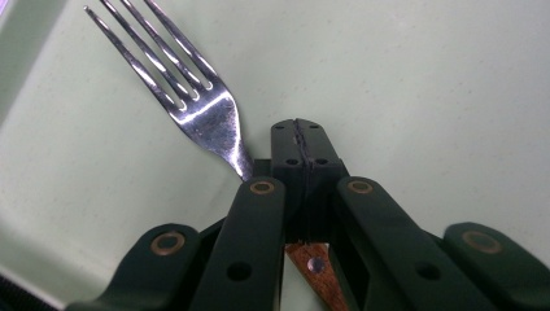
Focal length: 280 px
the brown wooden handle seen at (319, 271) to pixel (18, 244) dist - 11.8 cm
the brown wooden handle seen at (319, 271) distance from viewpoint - 9.7 cm
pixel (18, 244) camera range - 11.1 cm
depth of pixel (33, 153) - 11.3 cm
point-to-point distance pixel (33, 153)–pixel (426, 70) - 16.1 cm
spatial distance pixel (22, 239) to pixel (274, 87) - 11.8 cm
